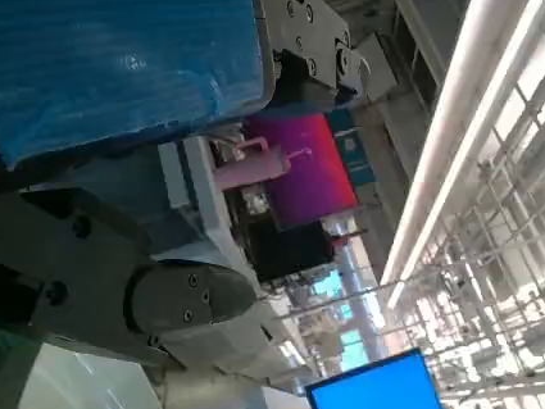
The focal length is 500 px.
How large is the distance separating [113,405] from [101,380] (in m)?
0.03

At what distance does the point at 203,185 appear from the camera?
1591mm

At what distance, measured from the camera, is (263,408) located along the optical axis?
3.936 feet

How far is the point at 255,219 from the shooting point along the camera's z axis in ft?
6.45

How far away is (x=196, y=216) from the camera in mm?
1609

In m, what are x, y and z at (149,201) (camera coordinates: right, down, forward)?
(-0.405, -0.007, 1.665)

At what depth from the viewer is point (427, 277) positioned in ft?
17.55

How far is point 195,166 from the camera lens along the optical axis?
161.0 cm

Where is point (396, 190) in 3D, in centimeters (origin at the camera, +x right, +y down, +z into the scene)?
(134.0, -14.8, 541.7)

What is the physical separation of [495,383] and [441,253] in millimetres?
1477

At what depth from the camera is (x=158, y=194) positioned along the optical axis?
1.66 m

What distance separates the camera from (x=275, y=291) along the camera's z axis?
6.664 ft

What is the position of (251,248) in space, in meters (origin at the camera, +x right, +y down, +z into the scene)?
(-0.079, 0.169, 1.940)

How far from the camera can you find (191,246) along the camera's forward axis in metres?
1.63

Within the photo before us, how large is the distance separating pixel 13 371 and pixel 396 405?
1.25 metres

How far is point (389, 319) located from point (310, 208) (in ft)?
12.77
